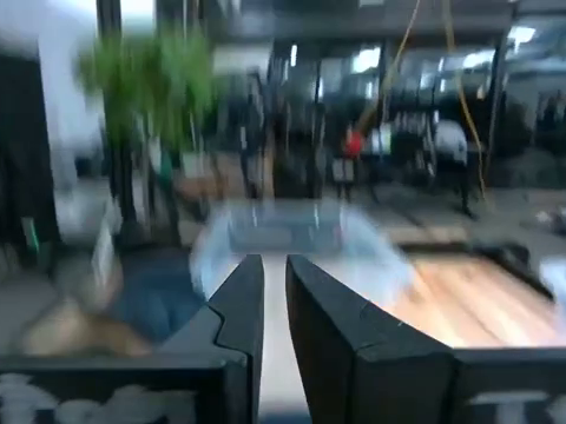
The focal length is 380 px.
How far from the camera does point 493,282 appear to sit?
69.0cm

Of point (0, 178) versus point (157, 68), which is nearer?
point (157, 68)

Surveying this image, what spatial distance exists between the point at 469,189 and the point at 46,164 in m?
4.72

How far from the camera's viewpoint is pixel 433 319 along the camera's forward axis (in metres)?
0.56

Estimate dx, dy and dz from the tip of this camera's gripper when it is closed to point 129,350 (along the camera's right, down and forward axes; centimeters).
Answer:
(-18.5, 14.8, 33.6)

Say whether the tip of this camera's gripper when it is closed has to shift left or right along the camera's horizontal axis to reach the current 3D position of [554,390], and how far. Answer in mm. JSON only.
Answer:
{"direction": "right", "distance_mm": 27}

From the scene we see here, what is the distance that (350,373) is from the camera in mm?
63

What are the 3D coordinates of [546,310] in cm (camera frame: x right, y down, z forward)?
(38.2, 14.3, 59.4)

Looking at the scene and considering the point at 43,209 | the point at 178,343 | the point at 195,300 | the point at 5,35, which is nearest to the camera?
the point at 178,343

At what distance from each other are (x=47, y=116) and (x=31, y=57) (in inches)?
18.03

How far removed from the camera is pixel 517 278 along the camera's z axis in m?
0.71

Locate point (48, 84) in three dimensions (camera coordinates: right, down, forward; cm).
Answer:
(-193.0, -105.9, 297.9)

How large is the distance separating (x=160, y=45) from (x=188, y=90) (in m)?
0.08

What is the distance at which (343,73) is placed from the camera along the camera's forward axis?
175.76 inches

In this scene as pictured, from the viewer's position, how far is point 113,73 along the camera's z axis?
21.72 inches

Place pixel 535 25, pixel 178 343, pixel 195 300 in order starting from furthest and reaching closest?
1. pixel 535 25
2. pixel 195 300
3. pixel 178 343

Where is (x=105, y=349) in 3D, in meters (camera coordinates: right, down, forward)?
(-0.215, 0.166, 0.444)

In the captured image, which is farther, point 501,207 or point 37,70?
point 501,207

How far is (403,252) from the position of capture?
2.711ft

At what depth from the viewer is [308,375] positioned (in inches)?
3.37

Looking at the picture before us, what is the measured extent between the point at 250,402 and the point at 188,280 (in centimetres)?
51.9

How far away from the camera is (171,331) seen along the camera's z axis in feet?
1.47

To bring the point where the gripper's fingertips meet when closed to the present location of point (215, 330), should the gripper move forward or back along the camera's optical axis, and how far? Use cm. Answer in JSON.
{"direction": "back", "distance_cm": 4.6}

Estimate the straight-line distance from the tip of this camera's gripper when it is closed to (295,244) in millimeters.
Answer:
405

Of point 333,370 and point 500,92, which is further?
point 500,92

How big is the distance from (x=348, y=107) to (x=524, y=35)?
213.3 centimetres

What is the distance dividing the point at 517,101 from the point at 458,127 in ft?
2.34
